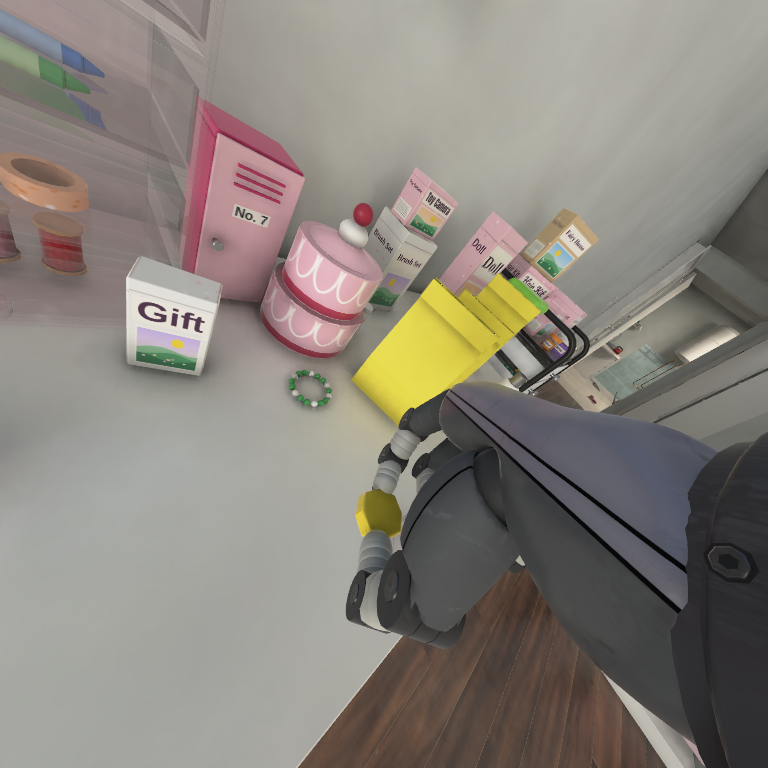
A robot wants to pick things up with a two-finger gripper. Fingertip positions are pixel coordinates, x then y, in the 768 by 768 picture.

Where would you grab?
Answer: [[282, 373], [335, 405]]

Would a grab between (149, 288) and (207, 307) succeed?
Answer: No

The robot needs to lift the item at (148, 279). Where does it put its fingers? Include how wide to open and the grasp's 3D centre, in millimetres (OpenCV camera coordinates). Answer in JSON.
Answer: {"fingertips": [[108, 293], [230, 323]], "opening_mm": 87, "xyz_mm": [-186, -66, 242]}

